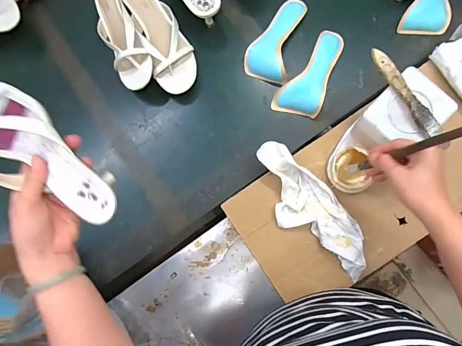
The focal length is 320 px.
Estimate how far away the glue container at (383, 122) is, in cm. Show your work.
Opposite edges: (332, 185), (436, 85)
True size: about 23.5 cm
Apparent size = sqrt((436 - 332)^2 + (185 - 85)^2) = 144 px
Depth = focal length * true size / apparent size = 320 * 23.5 / 144 = 52.2 cm
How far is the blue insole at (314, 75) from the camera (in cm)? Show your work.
Opposite edges: (324, 30), (293, 113)
True size: about 16.8 cm
Apparent size = sqrt((324 - 293)^2 + (113 - 30)^2) = 89 px
Depth = focal length * true size / apparent size = 320 * 16.8 / 89 = 60.4 cm
